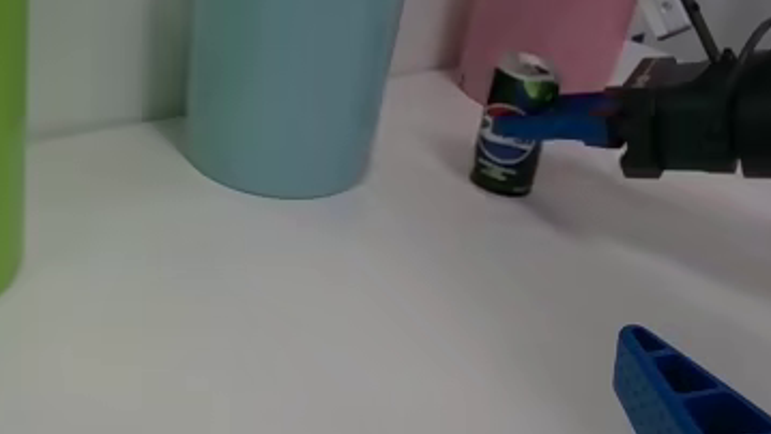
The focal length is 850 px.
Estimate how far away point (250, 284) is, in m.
0.488
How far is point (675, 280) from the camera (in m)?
0.533
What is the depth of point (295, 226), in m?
0.551
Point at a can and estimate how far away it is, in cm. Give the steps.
Location: (522, 84)
Endpoints: (496, 192), (533, 56)
Size in pixels = √((533 - 496)² + (192 - 56)²) = 141 px
True size ≈ 10.4 cm
Depth = focal length · true size / size in pixels = 850 · 10.4 / 141 = 62.7 cm
